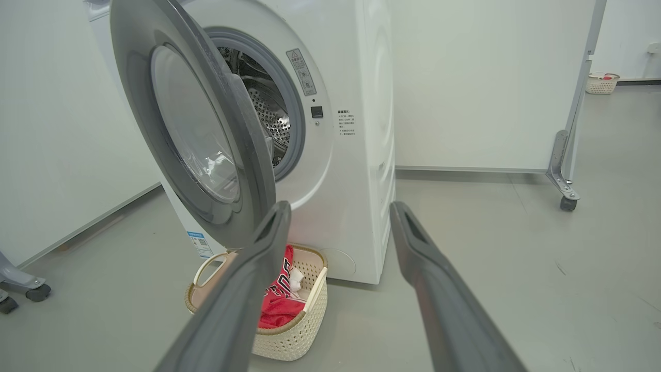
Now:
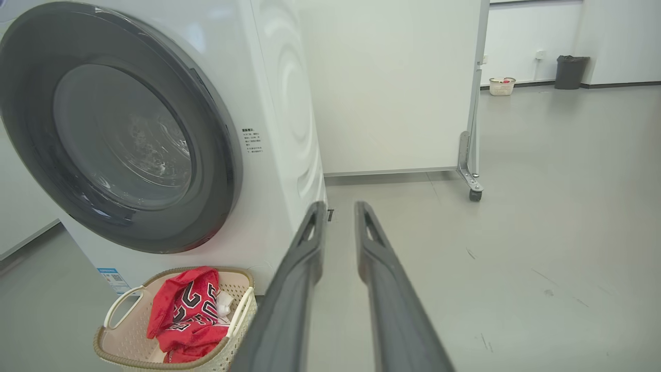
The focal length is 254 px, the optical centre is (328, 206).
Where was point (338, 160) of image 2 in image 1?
[412, 153]
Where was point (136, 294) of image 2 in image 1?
[220, 260]
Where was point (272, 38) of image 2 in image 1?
[375, 20]
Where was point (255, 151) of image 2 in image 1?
[348, 134]
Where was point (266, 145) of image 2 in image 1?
[359, 128]
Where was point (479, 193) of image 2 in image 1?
[574, 202]
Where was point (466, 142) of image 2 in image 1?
[562, 143]
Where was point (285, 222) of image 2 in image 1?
[364, 208]
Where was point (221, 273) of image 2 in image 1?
[295, 249]
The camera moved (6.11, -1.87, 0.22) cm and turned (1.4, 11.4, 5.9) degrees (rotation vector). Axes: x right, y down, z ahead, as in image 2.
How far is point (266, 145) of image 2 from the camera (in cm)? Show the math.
Match in image 1: (359, 128)
Lens distortion: small
Corrected for the turn = (359, 128) rotated by (-1.4, -11.4, -5.9) degrees = (301, 135)
Disparity in x = 301 - 266 = 35 px
Pixels from centre = 301 - 328 = -27 px
Depth = (focal length * move right - pixels from centre * move ahead) / disparity = (254 * 6.11 - (-27) * 0.22) / 35 = (1551.94 - (-5.94)) / 35 = 1557.88 / 35 = 44.5 cm
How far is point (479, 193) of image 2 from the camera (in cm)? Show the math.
Match in image 1: (574, 202)
Lens distortion: too large to triangulate
Depth ≈ 92.8 cm
